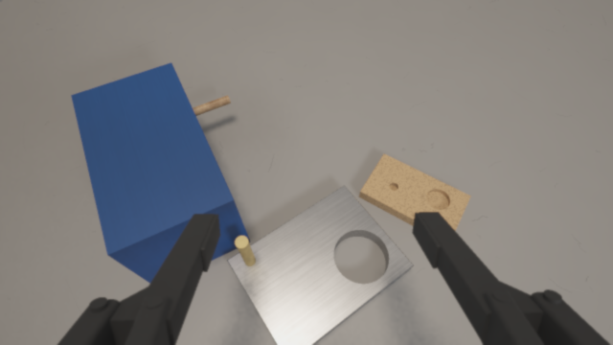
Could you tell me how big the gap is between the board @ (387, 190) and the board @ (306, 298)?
0.8cm
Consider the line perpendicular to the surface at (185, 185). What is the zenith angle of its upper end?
0°
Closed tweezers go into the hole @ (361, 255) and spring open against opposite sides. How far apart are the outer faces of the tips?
3.8cm
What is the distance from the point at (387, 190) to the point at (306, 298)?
10.1cm
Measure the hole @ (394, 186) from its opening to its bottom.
0.4cm
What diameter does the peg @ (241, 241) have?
0.8cm
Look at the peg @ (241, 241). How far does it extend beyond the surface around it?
3.7cm
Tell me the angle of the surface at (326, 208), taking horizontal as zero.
0°
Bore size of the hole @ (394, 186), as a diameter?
0.7cm
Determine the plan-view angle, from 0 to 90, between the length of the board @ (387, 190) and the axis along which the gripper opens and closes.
34°
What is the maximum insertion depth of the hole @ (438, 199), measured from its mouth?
0.4cm
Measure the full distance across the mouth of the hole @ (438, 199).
1.8cm
